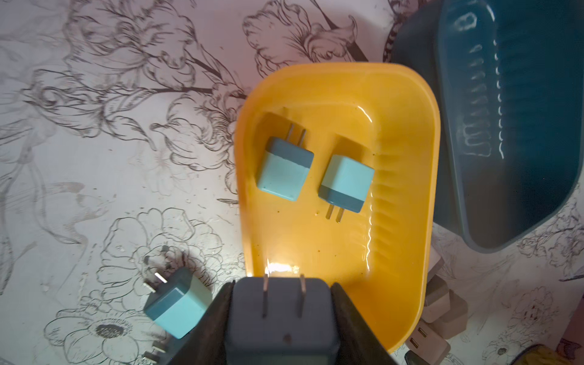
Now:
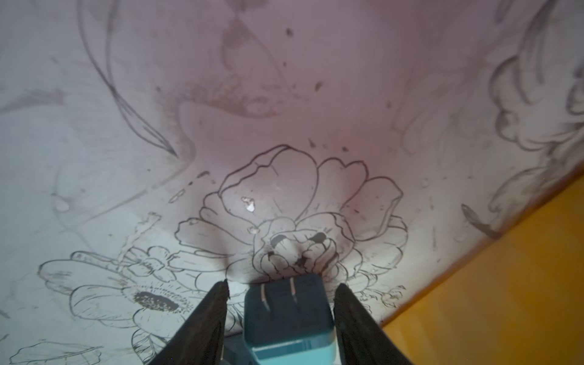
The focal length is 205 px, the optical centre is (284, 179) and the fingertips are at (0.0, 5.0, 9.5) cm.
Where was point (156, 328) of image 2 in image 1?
[120, 354]
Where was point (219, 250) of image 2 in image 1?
[122, 279]
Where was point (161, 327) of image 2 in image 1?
[122, 352]
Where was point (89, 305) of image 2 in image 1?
[75, 349]
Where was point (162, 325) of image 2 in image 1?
[122, 350]
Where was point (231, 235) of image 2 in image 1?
[123, 268]
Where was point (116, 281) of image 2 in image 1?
[82, 324]
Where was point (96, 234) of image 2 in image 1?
[63, 296]
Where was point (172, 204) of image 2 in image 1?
[89, 265]
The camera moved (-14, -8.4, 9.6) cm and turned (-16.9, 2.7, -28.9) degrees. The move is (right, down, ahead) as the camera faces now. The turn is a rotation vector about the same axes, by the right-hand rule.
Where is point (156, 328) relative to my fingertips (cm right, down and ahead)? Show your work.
Same point in image 1: (120, 354)
Lens distortion: small
Without the rotation = (120, 354) rotated by (16.9, -2.7, 28.9) degrees = (80, 188)
Shift in y = 188 - 328 = -140 px
Pixels from centre = 188 - 179 = 9 px
Depth = (focal length × move down - pixels from centre × move ahead) / shift = (205 × (-8.4) - 9 × 9.6) / (-140) = (-1722 - 86.4) / (-140) = -1808.4 / (-140) = 12.9 cm
Right of the camera ≈ -8.0 cm
Down from the camera ≈ 8.8 cm
From the fingertips = (right, down, depth) - fingertips = (-8.0, 8.8, 12.9) - (0.0, 5.0, 9.5) = (-8.0, 3.8, 3.4) cm
Would the fingertips close on that exact spot? no
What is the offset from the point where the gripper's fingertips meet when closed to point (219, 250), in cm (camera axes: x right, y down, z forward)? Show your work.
Same point in image 1: (122, 279)
Lens distortion: small
Without the rotation = (122, 279) rotated by (16.9, -2.7, 28.9) degrees = (99, 127)
Shift in y = 127 - 250 = -123 px
Pixels from centre = 127 - 179 = -52 px
Depth = (focal length × move down - pixels from centre × move ahead) / shift = (205 × (-8.4) - (-52) × 9.6) / (-123) = (-1722 - (-499.2)) / (-123) = -1222.8 / (-123) = 9.9 cm
Right of the camera ≈ -3.1 cm
Down from the camera ≈ 3.2 cm
From the fingertips = (right, down, depth) - fingertips = (-3.1, 3.2, 9.9) - (0.0, 5.0, 9.5) = (-3.1, -1.8, 0.4) cm
Would the fingertips close on that exact spot? maybe
